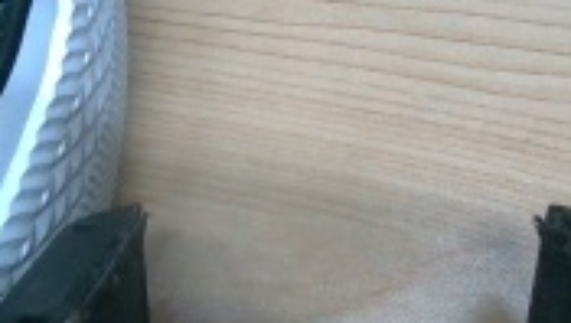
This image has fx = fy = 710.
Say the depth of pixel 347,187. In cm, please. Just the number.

12.4

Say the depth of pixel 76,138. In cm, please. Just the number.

10.0

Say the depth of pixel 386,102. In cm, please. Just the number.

13.6

